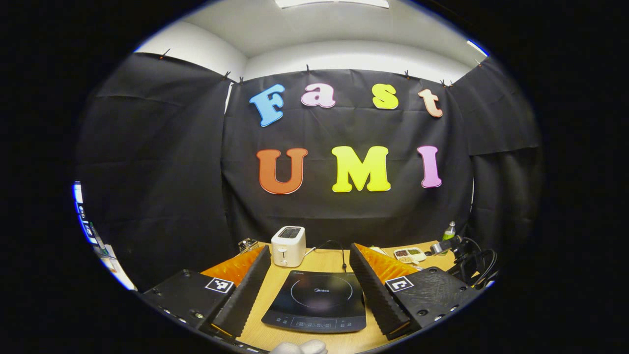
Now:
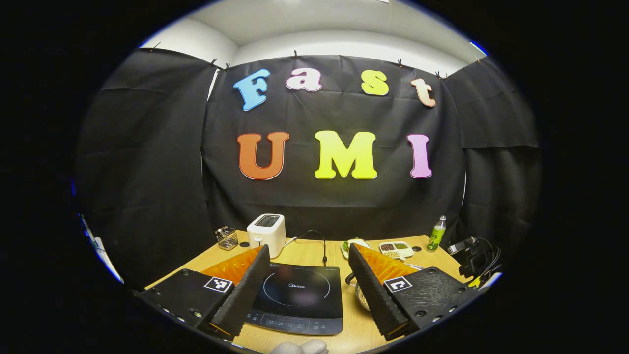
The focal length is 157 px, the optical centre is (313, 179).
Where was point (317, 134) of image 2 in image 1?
[334, 150]
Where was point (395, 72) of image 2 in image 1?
[403, 84]
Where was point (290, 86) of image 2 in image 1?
[305, 102]
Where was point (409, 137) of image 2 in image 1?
[419, 149]
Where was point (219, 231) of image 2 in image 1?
[243, 243]
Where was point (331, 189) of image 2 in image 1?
[348, 201]
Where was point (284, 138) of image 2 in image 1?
[302, 154]
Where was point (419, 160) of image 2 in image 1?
[429, 170]
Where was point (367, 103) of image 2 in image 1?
[379, 118]
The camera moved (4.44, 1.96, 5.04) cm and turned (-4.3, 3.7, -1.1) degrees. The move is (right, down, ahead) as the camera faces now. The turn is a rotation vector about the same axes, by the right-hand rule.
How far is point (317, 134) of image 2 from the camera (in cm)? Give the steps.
Match in image 1: (334, 150)
Lens distortion: too large to triangulate
Depth: about 82.9 cm
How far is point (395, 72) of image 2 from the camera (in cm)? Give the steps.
Match in image 1: (403, 84)
Lens distortion: too large to triangulate
Depth: about 74.4 cm
